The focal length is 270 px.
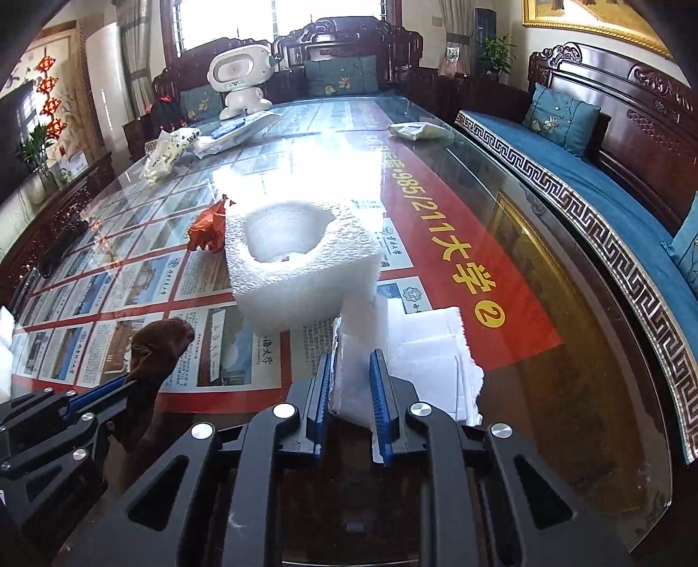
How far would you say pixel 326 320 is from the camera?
0.173m

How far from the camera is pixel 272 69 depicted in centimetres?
71.4

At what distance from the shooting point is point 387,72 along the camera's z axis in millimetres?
1469

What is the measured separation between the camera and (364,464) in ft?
0.377

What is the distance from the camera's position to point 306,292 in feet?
0.472

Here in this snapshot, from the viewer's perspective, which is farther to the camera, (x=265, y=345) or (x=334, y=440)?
(x=265, y=345)

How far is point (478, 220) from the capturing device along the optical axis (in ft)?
0.815

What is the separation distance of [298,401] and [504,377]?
0.127m

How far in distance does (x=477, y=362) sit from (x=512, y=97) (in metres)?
1.699

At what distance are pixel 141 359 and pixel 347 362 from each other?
11.5 centimetres

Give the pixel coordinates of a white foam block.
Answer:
(301, 257)

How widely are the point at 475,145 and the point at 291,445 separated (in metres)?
0.568

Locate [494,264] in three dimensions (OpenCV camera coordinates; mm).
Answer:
(127, -25, 205)

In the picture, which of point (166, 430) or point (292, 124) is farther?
point (292, 124)

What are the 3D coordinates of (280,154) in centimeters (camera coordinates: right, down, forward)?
(-11.4, -23.7, 40.4)

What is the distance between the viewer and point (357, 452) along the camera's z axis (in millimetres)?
119

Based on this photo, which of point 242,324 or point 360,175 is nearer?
point 242,324

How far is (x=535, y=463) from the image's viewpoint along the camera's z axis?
1.84 inches
